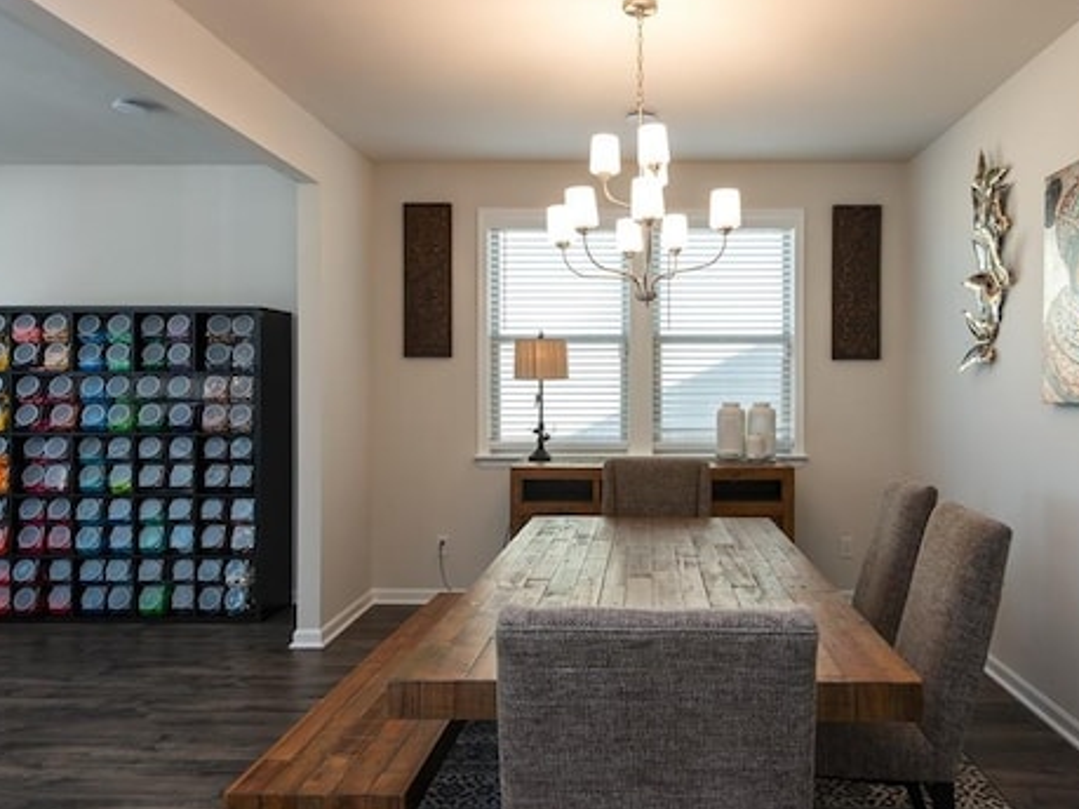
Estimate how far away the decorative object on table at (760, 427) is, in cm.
462.1
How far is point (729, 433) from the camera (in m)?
4.62
